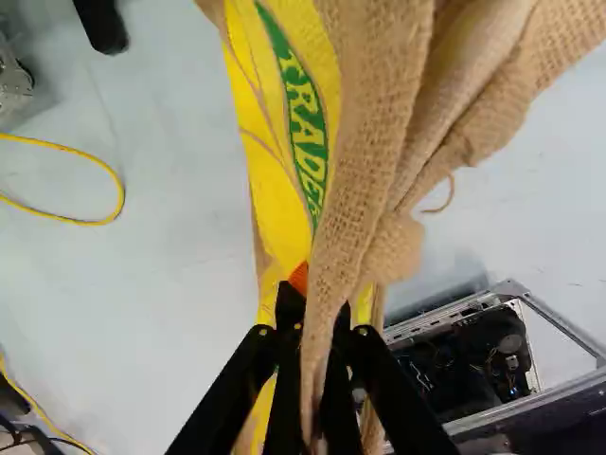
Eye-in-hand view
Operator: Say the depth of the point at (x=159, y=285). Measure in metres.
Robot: 0.659 m
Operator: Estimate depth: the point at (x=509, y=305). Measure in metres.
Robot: 0.540 m
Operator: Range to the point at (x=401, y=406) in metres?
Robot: 0.090 m
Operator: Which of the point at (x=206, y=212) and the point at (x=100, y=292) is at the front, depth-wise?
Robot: the point at (x=206, y=212)
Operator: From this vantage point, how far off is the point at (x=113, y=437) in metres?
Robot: 0.915 m
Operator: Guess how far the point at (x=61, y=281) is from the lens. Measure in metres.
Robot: 0.670 m
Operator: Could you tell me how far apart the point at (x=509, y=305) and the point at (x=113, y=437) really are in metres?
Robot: 1.537 m
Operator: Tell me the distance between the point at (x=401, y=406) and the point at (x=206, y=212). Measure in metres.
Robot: 0.589 m
